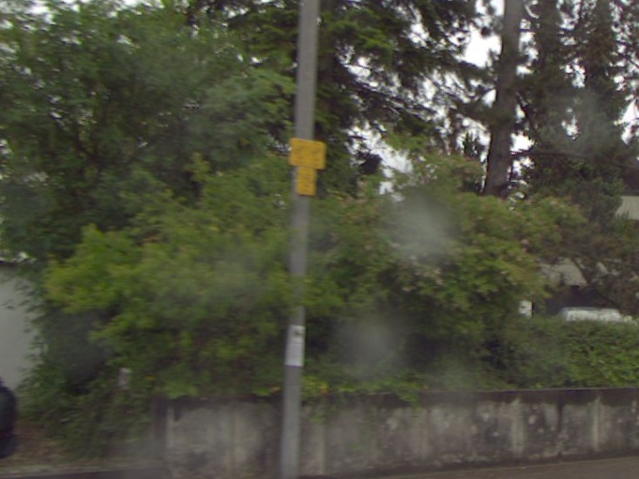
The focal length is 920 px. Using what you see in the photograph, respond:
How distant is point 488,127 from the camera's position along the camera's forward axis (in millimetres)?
12100

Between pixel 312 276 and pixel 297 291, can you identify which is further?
pixel 312 276

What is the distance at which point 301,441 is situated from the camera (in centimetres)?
728

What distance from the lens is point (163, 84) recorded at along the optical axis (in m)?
9.46

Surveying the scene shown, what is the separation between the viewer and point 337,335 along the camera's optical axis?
8542 millimetres

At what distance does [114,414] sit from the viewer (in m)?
8.03

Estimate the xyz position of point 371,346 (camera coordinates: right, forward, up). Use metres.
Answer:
(0.51, 8.98, -1.01)

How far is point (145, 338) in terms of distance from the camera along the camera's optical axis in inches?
307

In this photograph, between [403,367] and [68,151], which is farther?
[68,151]

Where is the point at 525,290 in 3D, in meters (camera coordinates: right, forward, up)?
(1.96, 8.66, -0.46)

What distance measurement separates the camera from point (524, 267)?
864 centimetres

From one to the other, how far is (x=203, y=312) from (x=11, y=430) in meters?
1.68

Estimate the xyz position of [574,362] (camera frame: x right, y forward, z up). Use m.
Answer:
(2.63, 9.28, -1.21)

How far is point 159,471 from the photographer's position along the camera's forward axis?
675 cm

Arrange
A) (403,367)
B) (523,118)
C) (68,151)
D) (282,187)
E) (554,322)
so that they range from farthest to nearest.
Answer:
(523,118), (554,322), (68,151), (403,367), (282,187)

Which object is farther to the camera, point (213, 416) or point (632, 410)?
point (632, 410)

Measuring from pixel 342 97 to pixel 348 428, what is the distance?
4999 mm

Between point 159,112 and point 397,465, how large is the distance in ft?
14.3

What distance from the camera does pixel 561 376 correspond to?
8.88 m

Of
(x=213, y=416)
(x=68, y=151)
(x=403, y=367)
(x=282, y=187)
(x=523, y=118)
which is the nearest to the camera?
(x=213, y=416)

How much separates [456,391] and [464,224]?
4.79 feet

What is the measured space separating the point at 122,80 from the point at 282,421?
12.0 feet

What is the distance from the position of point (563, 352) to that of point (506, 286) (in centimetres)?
137
